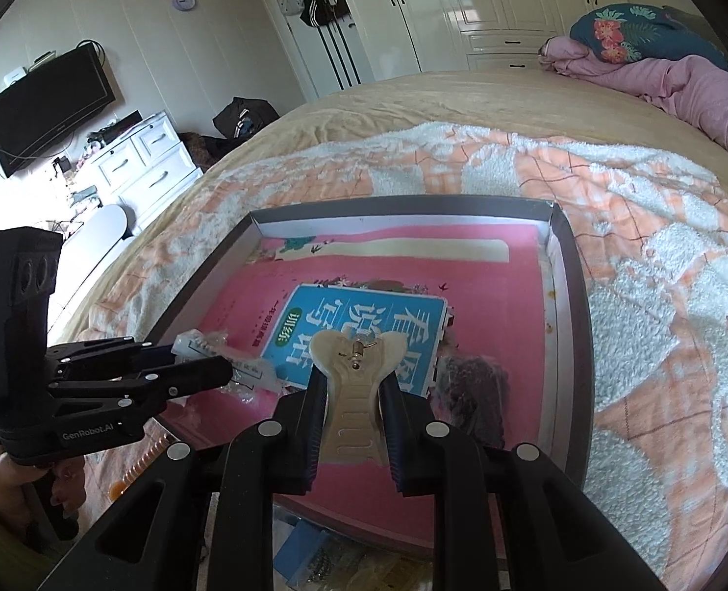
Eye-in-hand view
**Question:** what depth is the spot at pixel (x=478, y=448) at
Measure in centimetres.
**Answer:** 6.9 cm

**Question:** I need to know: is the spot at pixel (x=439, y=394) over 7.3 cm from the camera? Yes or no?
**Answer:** Yes

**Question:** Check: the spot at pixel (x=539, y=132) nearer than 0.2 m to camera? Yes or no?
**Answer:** No

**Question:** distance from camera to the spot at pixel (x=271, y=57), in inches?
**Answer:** 86.4 in

